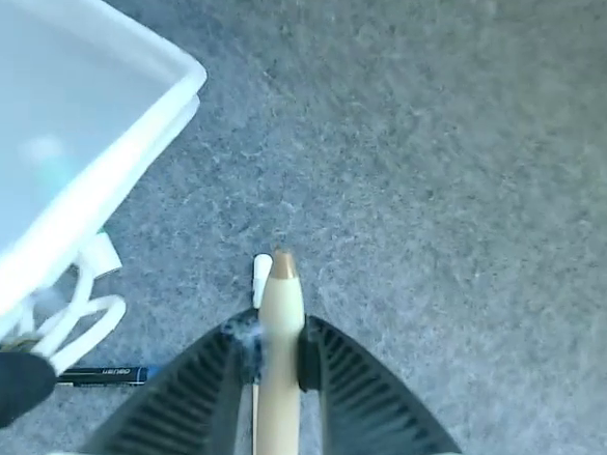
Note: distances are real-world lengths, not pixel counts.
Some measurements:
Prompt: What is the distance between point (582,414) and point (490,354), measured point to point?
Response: They're about 7.5 cm apart.

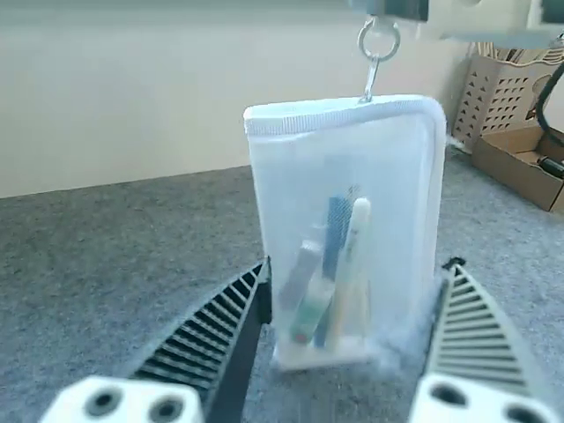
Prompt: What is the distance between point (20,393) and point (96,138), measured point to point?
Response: They're about 32.3 cm apart.

